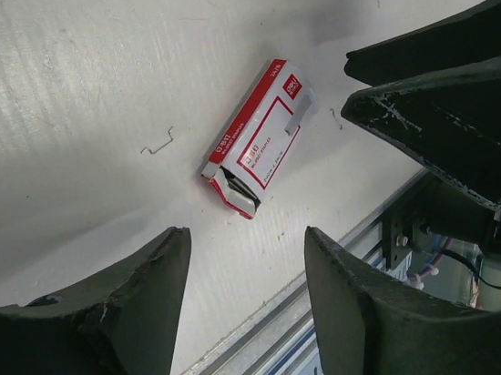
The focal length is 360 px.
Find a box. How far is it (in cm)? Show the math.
Pixel: (247, 158)
Endpoints: (222, 200), (301, 74)
Size in pixels = √((301 - 222)² + (200 - 74)²) = 149 px
True size ≈ 8.0 cm
Depth = focal length · true size / size in pixels = 360 · 8.0 / 149 = 19.3 cm
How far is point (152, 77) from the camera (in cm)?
15.0
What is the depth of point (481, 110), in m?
0.144
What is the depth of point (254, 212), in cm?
19.2
